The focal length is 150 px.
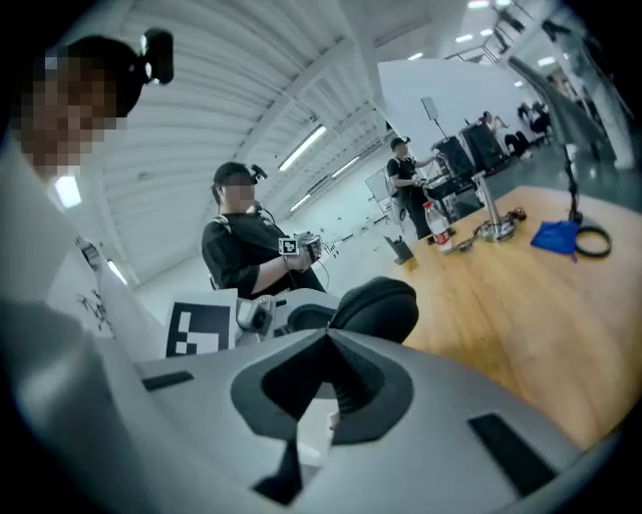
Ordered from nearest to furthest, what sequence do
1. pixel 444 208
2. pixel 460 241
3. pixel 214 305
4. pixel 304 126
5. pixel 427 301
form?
pixel 214 305 < pixel 427 301 < pixel 460 241 < pixel 444 208 < pixel 304 126

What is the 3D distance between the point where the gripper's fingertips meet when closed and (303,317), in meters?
0.053

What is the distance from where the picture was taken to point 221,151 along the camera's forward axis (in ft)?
5.419

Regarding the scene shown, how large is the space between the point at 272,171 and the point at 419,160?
10.275 feet

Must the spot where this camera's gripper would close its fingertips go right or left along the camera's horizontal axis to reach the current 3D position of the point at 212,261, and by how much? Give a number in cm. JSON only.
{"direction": "left", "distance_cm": 41.2}

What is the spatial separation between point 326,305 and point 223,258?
1.606ft

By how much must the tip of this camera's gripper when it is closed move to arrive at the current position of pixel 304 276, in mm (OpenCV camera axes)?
(-87, 37, 519)

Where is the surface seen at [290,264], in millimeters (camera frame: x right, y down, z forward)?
(-136, 36, 553)

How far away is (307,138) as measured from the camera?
88.00 inches

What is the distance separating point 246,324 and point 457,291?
1.754 feet

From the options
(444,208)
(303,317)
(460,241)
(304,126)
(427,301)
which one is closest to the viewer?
(303,317)

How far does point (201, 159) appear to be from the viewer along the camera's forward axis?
4.948 feet

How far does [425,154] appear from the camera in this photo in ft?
7.547

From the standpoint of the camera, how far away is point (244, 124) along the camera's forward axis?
1510 millimetres

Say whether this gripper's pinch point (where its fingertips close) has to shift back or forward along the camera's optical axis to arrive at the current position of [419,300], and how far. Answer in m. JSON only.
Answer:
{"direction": "forward", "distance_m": 0.343}

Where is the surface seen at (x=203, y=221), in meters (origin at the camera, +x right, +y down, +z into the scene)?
(-2.794, -0.759, 2.821)

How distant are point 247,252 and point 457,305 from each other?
0.730 meters

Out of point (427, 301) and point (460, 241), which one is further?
point (460, 241)

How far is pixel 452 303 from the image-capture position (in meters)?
0.350

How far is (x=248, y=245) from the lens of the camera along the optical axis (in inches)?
21.92

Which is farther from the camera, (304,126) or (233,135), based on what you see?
(304,126)

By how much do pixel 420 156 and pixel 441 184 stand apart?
5.410 ft

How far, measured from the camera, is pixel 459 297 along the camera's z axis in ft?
1.141

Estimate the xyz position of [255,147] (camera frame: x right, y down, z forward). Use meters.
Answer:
(-1.079, -1.627, 1.874)

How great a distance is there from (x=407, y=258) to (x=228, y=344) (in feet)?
2.637

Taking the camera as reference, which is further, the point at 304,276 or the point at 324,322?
the point at 304,276

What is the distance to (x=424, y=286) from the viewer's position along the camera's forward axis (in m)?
0.489
